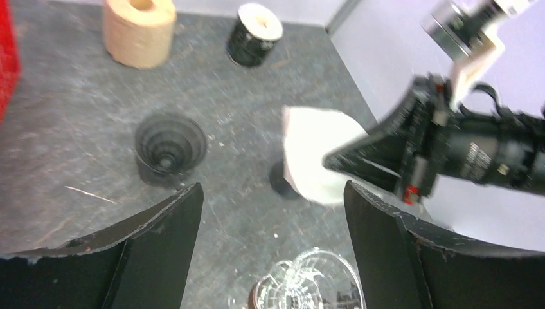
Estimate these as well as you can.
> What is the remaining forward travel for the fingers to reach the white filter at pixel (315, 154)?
0.076 m
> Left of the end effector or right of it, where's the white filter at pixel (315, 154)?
right
